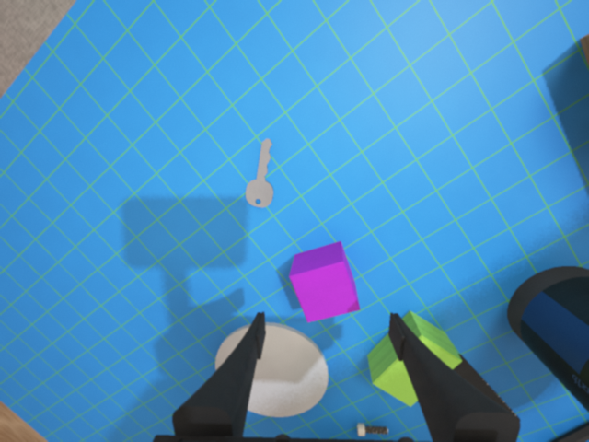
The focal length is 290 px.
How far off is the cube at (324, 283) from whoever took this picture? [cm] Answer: 18 centimeters
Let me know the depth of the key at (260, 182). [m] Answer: 0.20 meters
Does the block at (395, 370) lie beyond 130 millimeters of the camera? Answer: yes
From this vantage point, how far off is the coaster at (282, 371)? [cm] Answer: 24 centimeters
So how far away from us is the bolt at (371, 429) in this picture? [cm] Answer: 25 centimeters
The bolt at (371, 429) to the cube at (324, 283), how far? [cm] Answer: 17 centimeters
